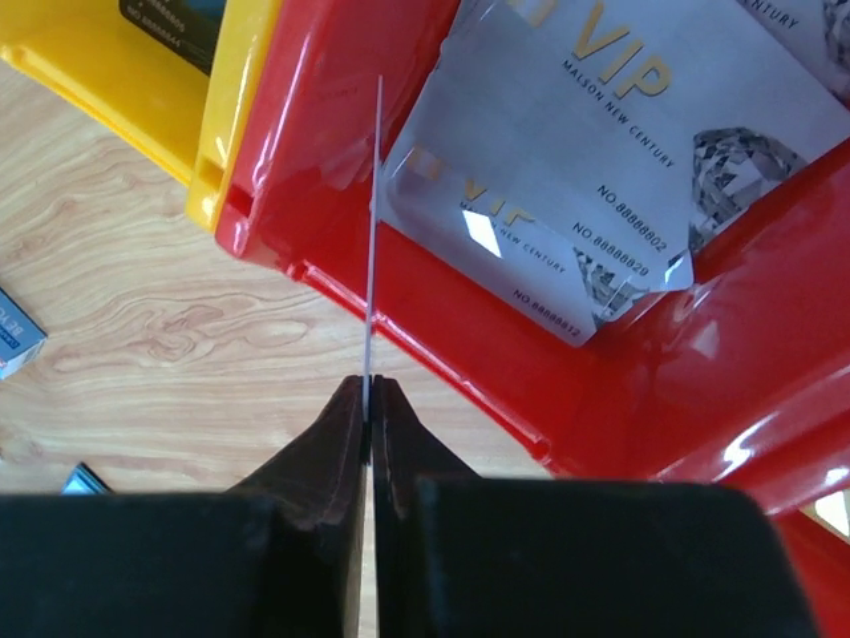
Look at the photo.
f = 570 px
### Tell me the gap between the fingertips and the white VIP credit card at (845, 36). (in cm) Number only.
13.7

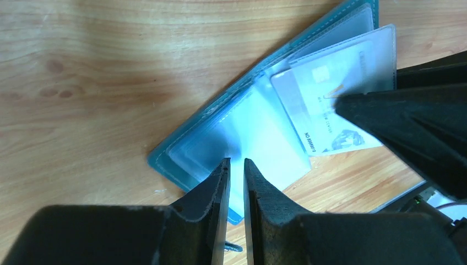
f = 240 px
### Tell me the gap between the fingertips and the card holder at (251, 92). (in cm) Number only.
4.5

